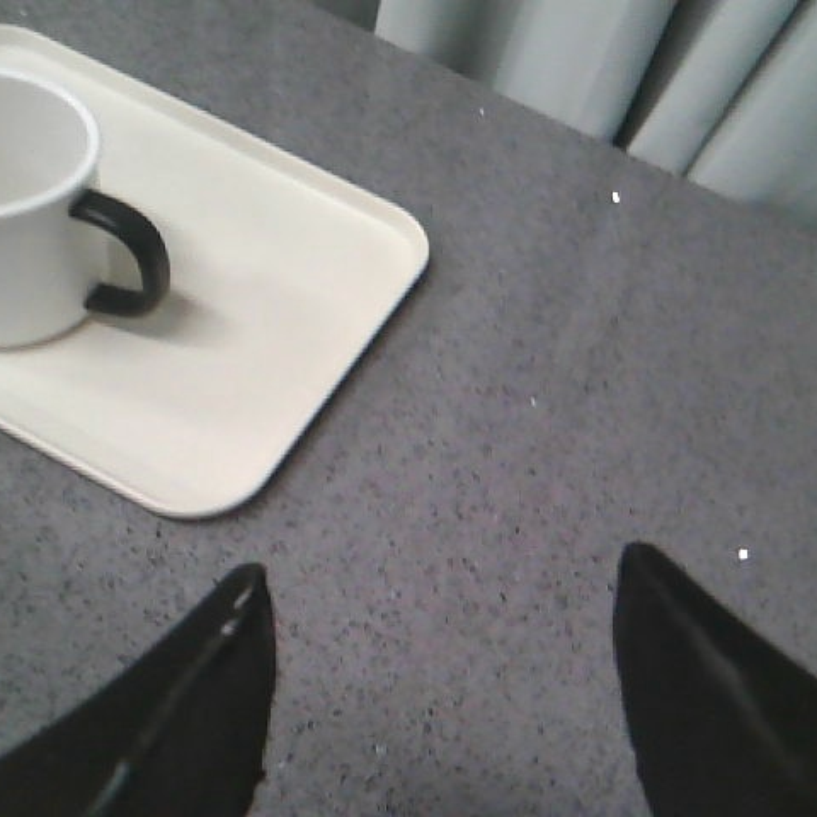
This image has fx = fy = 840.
> Along the gripper's axis, how far is the plate at column 274, row 324 ahead of the jaws? Tell me briefly.
I'd say 11.7 inches.
> Please report the left/right offset of the plate at column 274, row 324 from the gripper. Tell me briefly.
3.3 inches to the left, roughly.
